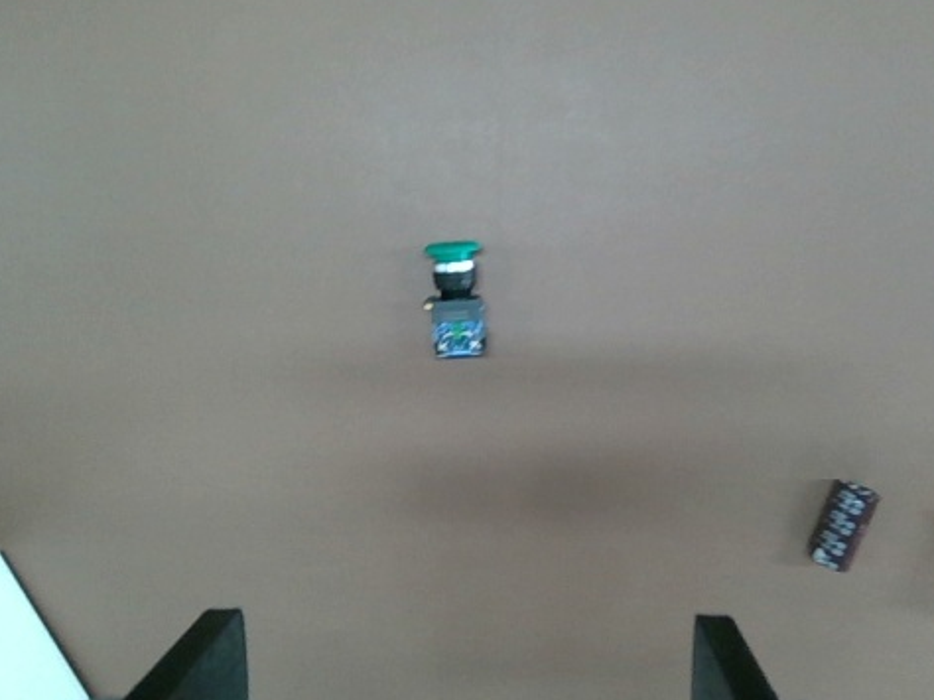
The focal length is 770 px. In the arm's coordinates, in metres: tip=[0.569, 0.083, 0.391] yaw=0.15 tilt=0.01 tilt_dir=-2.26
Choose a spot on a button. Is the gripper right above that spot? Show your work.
Button: pixel (458, 296)
Going straight down, the gripper lands at: (512, 370)
Offset right in the picture ≈ -0.036 m
Offset up in the picture ≈ 0.055 m
Picture right, in the arm's axes = (cos(yaw), sin(yaw)) = (cos(0.15), sin(0.15)) = (0.989, 0.149)
Picture up, in the arm's axes = (-sin(yaw), cos(yaw)) = (-0.149, 0.989)
Move = offset right × picture right + offset up × picture up = -0.036 × (0.989, 0.149) + 0.055 × (-0.149, 0.989) = (-0.044, 0.049) m
Target = tip + move = (0.569, 0.083) + (-0.044, 0.049) = (0.525, 0.132) m
Distance to move = √((-0.044)² + 0.049²) = 0.066 m
Lined up (within 0.02 m)? 0.066 ≥ 0.02, so no
